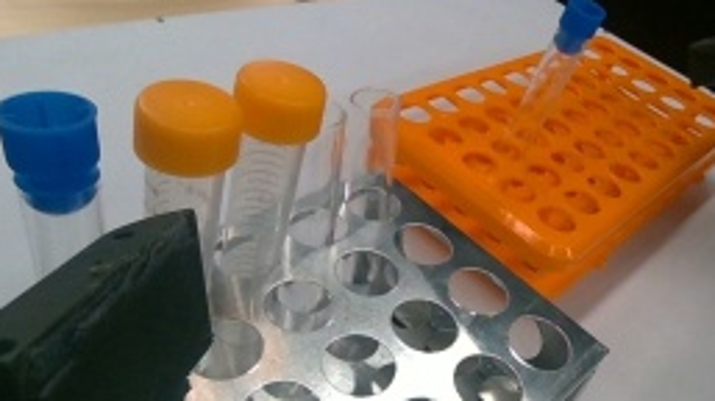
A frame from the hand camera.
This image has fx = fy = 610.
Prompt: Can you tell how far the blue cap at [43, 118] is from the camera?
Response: 0.115 m

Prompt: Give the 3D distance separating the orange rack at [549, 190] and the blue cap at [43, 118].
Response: 0.207 m

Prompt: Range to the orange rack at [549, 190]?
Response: 0.279 m

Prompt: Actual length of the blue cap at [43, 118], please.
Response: 0.024 m

